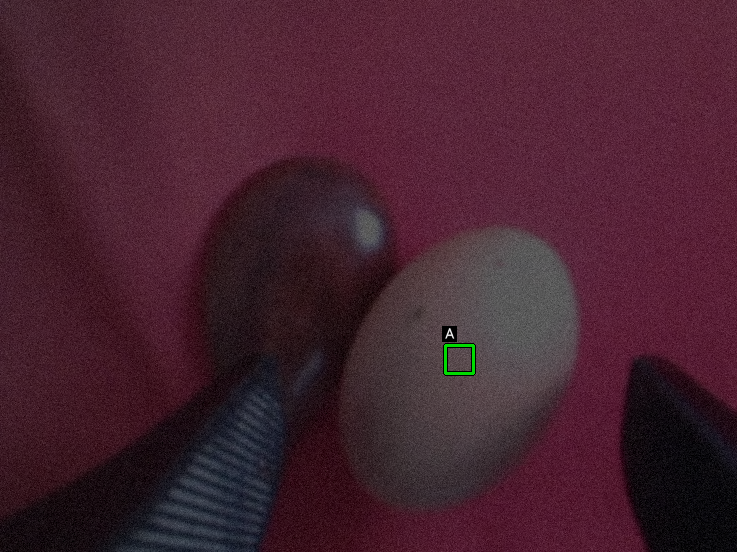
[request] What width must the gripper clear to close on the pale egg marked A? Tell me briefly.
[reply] About 3.8 cm.
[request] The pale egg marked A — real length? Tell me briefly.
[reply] I'd say 5.6 cm.
